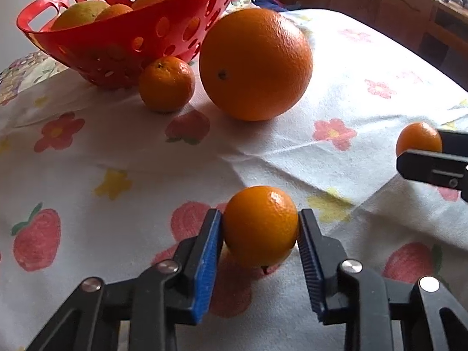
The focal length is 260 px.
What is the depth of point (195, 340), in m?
0.095
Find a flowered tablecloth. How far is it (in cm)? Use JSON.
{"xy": [102, 165], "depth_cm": 16.2}
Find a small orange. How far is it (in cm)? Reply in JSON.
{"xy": [261, 225], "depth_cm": 10.3}
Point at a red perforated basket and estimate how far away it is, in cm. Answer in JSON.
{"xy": [115, 54], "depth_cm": 16.4}
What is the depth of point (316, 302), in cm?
7.3
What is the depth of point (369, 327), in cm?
5.1
